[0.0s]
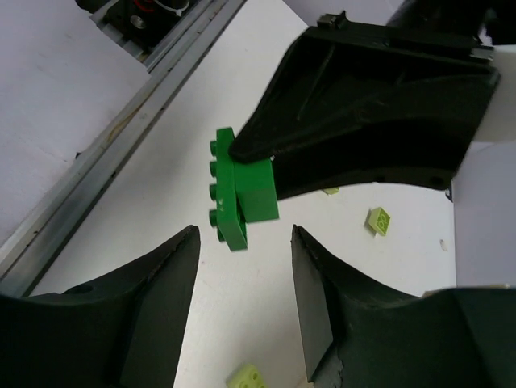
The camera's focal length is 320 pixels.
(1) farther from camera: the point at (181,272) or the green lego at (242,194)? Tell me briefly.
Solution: The green lego at (242,194) is deeper.
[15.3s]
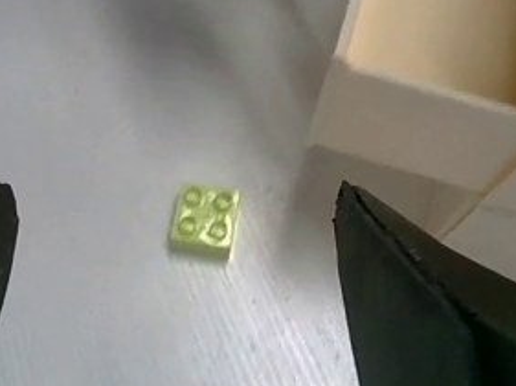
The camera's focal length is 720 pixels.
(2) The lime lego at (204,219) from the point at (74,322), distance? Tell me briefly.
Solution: I get 8.4cm.
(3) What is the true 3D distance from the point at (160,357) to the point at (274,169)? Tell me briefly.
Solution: It comes to 12.0cm.
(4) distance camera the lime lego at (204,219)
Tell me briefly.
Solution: About 37.5cm.
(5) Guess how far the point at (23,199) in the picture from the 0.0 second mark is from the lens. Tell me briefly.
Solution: Roughly 29.2cm.
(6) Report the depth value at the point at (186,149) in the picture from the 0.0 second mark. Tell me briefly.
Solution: Roughly 41.4cm from the viewpoint.
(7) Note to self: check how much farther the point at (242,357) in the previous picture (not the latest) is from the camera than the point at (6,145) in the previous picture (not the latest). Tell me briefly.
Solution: The point at (242,357) in the previous picture (not the latest) is 6.8cm farther back.
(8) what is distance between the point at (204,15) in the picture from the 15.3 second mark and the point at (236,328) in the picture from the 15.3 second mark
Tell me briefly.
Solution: Just about 19.4cm.
